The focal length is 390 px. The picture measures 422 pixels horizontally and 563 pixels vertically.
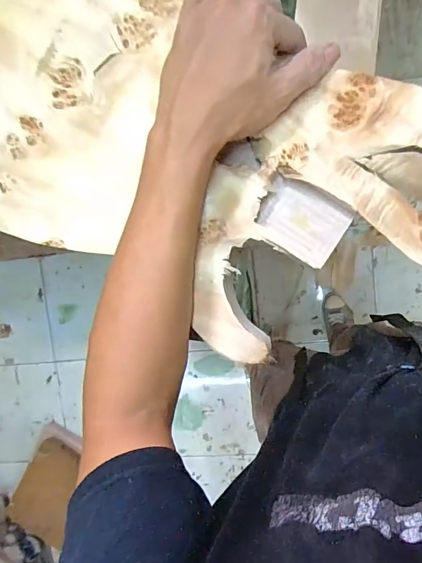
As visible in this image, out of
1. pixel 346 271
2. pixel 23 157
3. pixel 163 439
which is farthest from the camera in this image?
pixel 346 271

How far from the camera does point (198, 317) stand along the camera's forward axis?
0.35 m

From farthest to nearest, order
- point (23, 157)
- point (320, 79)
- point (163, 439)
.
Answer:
point (23, 157) > point (320, 79) > point (163, 439)

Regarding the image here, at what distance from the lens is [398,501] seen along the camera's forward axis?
21.0cm

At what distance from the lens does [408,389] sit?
1.128 ft

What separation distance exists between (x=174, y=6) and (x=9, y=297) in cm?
144.0

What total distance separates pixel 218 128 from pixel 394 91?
0.15 metres

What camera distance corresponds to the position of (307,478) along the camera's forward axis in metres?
0.24

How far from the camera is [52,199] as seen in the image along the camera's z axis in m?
0.38

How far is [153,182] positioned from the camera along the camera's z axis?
313 mm

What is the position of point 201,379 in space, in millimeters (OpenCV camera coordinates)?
(-30, 370, 1398)

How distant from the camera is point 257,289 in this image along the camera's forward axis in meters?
1.35

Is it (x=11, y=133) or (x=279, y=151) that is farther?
(x=11, y=133)

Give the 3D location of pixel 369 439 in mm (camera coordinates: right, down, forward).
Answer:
(124, 124, 275)

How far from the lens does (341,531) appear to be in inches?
7.35

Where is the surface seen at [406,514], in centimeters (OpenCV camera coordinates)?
(11.6, 13.8, 19.8)

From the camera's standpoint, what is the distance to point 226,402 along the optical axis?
1.40m

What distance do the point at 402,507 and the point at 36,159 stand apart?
15.79 inches

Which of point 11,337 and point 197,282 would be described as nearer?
point 197,282

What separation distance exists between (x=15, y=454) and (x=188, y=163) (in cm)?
162.9

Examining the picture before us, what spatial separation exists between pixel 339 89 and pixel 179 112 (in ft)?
0.43

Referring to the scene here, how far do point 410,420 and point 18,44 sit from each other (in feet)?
1.52
